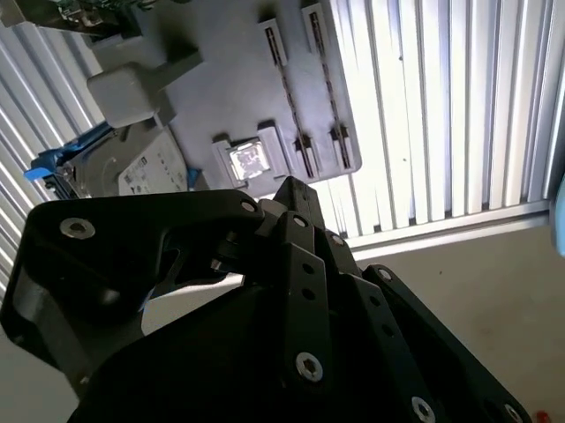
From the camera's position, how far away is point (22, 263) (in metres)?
0.068

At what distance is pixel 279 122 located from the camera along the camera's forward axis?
1.087 feet

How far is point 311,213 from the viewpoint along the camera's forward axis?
13.6 centimetres

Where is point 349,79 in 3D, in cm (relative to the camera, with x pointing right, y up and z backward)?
(6.1, 11.9, -31.6)

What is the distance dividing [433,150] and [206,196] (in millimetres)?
306

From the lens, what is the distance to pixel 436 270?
445mm

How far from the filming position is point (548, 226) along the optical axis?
40.1 centimetres

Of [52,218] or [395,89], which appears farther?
[395,89]

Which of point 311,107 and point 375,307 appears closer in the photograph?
point 375,307

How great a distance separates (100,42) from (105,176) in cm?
11.3

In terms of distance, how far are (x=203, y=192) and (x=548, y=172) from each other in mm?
395

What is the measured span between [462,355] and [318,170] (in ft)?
0.906

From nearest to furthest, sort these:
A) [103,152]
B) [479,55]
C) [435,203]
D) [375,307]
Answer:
[375,307] → [103,152] → [479,55] → [435,203]

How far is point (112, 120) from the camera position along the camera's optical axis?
0.640 ft

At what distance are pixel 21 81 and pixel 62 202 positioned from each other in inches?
13.23

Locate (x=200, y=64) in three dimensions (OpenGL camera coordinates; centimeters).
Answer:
(-7.1, 12.9, -30.6)

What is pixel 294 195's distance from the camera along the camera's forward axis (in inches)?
5.66

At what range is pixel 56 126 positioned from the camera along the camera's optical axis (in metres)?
0.347

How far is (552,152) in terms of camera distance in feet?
1.141

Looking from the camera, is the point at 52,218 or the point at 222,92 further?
the point at 222,92

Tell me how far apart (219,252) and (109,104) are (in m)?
0.134

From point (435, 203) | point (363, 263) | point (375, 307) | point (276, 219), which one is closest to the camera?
point (375, 307)

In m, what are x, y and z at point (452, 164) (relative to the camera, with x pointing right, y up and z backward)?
(0.176, 0.048, -0.359)
